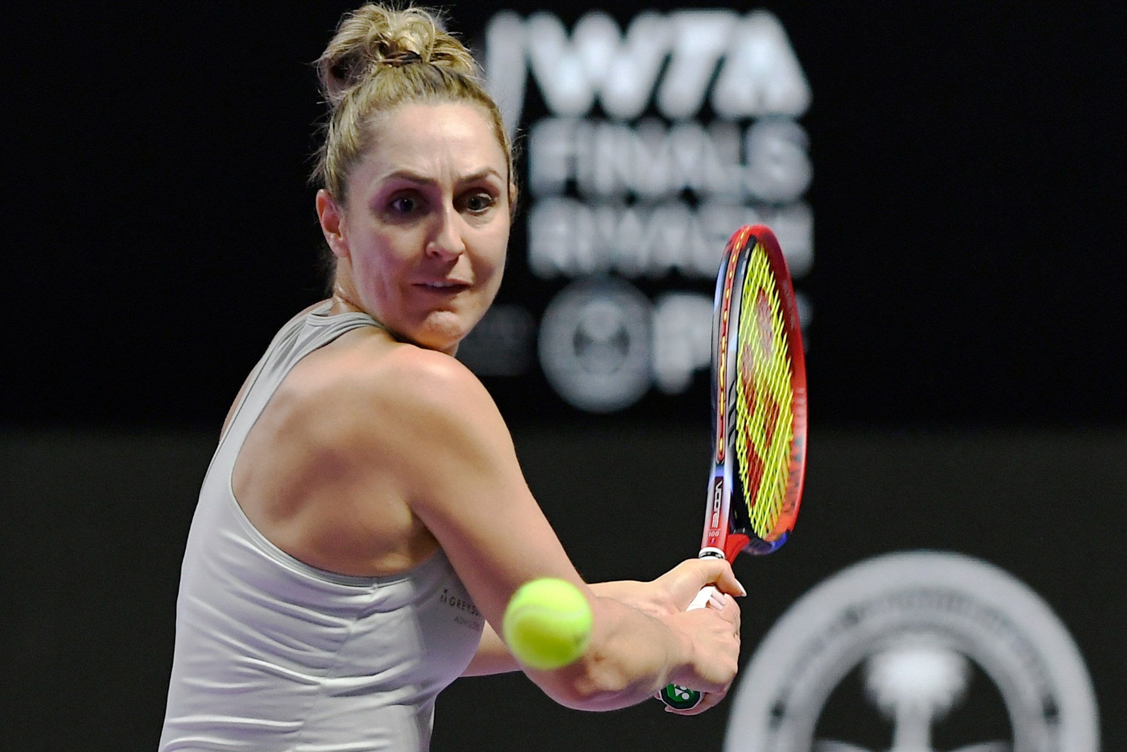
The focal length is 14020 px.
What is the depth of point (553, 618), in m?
11.006
